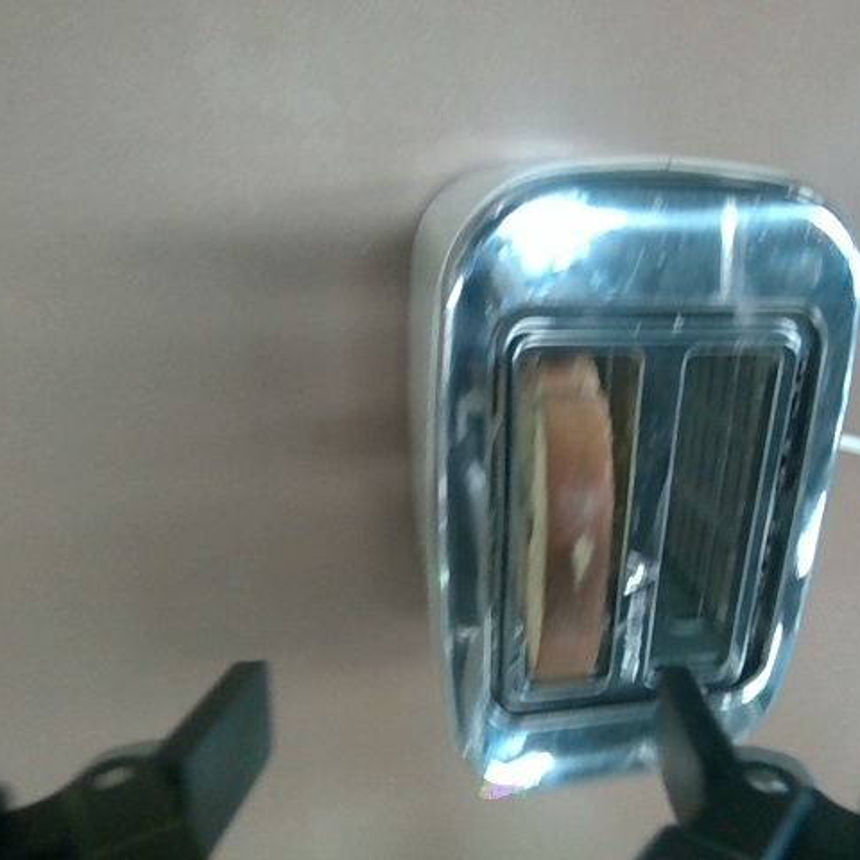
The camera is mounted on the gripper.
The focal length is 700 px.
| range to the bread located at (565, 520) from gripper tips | 2.2 inches |
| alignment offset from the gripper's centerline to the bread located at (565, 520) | right 1.0 inches, up 1.2 inches |
